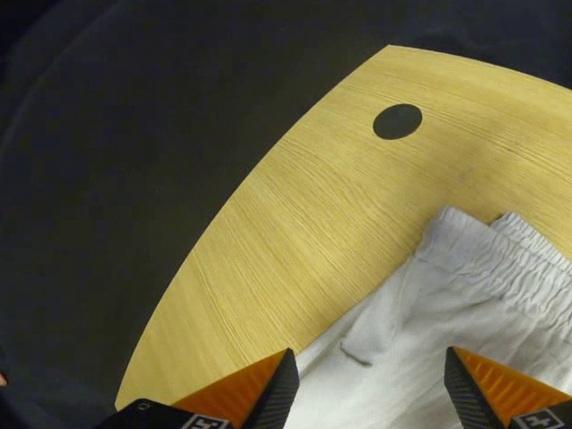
The camera is separated from the spot at pixel (392, 126) by 28 centimetres.
The camera is separated from the spot at pixel (424, 189) by 22 centimetres.
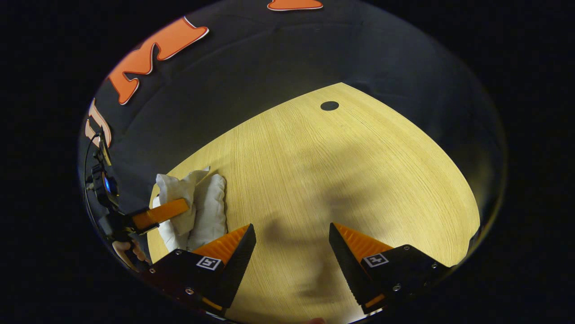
The camera is separated from the spot at pixel (266, 73) by 34 centimetres.
The camera is separated from the spot at pixel (277, 243) by 21 centimetres.
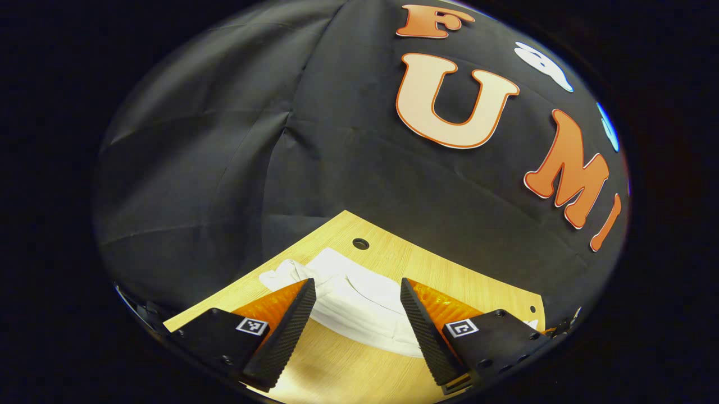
The camera is separated from the spot at pixel (300, 289) by 11 centimetres.
The camera is separated from the spot at pixel (455, 307) by 8 centimetres.
